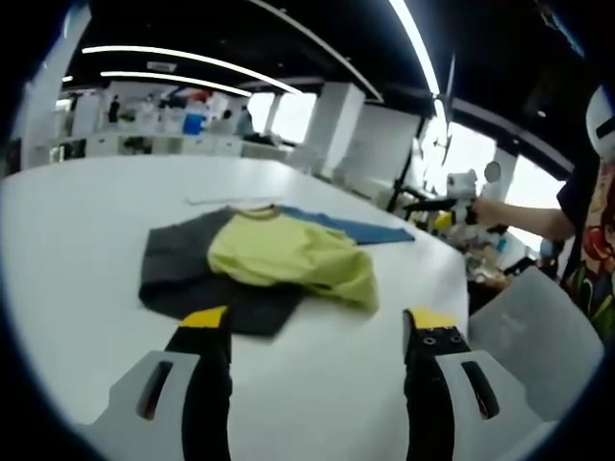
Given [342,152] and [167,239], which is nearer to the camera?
[167,239]

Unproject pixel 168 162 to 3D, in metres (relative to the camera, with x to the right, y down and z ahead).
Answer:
(-0.574, -0.245, 0.622)

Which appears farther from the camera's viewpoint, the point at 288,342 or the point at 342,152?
the point at 342,152

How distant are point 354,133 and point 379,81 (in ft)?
5.234

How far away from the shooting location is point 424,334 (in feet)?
0.252

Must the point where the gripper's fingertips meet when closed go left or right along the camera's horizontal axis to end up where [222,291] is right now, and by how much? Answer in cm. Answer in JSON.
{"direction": "left", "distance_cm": 10.5}

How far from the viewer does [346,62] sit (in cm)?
279.8

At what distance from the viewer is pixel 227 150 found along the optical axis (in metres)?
2.234

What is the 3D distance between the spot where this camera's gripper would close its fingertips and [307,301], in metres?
0.134

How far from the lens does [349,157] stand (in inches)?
196.40

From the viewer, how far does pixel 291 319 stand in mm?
214

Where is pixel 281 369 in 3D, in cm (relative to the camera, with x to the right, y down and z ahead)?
(-3.1, 13.2, 15.1)

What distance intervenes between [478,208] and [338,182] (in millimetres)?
3994

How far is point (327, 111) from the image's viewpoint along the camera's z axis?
13.840ft

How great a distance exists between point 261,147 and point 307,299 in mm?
2705

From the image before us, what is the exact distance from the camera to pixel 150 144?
3.215 meters

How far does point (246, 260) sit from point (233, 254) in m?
0.026

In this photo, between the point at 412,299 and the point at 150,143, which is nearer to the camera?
the point at 412,299

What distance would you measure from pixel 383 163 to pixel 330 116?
169.4 cm

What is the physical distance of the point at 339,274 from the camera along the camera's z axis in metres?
0.250

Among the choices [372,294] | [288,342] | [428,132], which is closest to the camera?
[288,342]

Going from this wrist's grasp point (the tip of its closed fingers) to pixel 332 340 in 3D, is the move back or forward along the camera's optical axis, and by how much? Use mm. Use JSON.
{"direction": "forward", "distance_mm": 76}

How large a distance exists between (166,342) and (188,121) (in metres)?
2.526

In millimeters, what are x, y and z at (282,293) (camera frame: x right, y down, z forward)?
(-40, 85, 244)

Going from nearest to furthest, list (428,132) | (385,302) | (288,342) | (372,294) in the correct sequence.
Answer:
(288,342) → (372,294) → (385,302) → (428,132)

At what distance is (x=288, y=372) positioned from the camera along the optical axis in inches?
5.94

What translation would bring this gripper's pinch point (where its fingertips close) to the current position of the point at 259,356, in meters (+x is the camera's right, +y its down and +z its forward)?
(-0.049, 0.072, 0.033)
